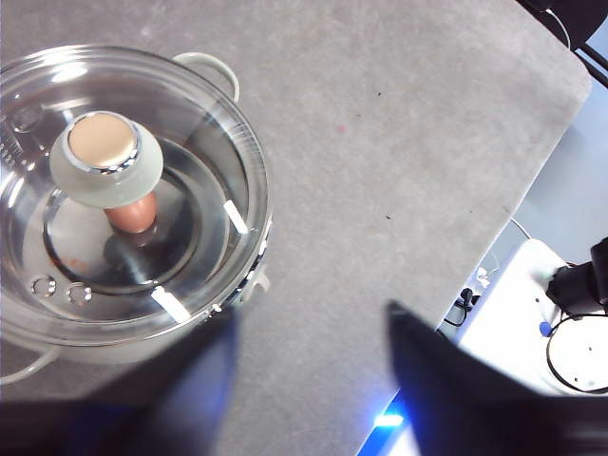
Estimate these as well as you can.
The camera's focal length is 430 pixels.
- Would the gripper still be short of the pot at (180,190) after advancing 14 centimetres in the direction it points?
(1) No
(2) Yes
- (2)
- right shift needed to reach the pot at (180,190)?
(1) Yes
(2) No
- (2)
- What about the knob at (132,214), within 71 centimetres of the jaw tips?
(1) No
(2) Yes
- (2)
